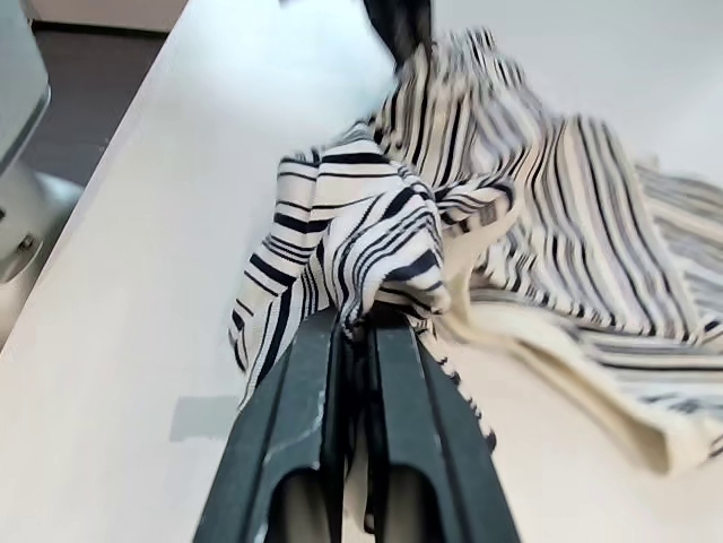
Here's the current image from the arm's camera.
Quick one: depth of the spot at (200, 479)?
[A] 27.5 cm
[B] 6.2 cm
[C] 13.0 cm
C

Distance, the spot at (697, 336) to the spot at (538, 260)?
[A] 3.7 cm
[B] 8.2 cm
B

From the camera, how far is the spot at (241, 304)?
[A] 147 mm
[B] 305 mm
A

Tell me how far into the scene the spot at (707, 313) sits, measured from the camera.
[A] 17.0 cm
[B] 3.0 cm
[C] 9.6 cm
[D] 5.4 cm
A

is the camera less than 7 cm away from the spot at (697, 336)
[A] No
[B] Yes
A

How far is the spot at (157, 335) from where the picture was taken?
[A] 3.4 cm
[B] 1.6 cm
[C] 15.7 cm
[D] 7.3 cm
C

